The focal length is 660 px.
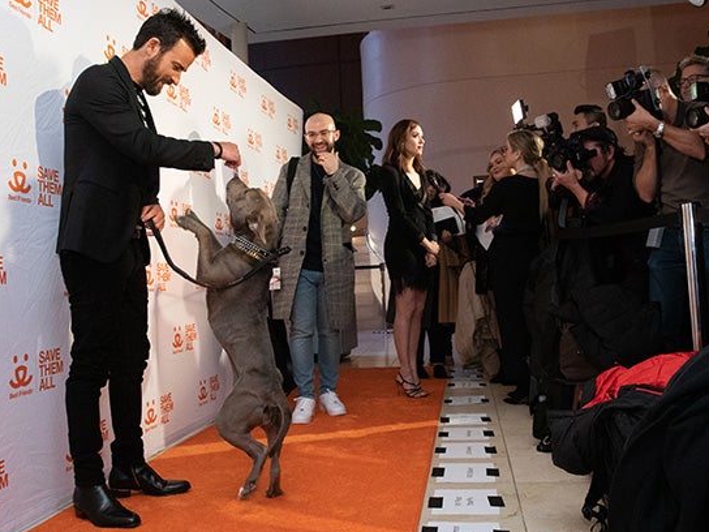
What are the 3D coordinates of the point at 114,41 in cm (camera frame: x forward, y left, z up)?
(304, 108, 102)

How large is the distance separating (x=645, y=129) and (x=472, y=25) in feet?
27.5

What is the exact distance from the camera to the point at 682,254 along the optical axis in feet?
8.66

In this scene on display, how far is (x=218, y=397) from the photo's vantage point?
4054 mm

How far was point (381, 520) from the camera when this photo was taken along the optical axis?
2.26 meters

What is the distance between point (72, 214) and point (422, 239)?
227cm

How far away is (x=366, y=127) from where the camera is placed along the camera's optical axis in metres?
6.43

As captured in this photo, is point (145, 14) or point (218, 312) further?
point (145, 14)

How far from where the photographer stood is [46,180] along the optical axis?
2.54 meters

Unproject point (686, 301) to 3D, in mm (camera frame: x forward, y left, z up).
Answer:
(2703, -1376, -149)

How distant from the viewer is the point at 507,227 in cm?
399

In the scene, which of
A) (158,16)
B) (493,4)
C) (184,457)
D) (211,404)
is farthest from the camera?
(493,4)

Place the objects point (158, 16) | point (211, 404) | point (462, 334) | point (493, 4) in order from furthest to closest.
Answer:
point (493, 4)
point (462, 334)
point (211, 404)
point (158, 16)

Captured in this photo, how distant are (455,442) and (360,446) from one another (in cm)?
46

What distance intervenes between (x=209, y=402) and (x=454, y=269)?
2.14 m

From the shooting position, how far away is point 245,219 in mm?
2796

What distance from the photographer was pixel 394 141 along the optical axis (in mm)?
4224

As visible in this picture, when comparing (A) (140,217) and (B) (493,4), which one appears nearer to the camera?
(A) (140,217)

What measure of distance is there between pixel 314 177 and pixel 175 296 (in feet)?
3.54

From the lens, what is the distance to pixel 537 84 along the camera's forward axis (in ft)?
33.3

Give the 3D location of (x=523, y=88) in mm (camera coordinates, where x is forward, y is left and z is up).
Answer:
(10217, -2629, 2769)

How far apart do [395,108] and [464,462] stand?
884 cm

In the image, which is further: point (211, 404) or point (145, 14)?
point (211, 404)
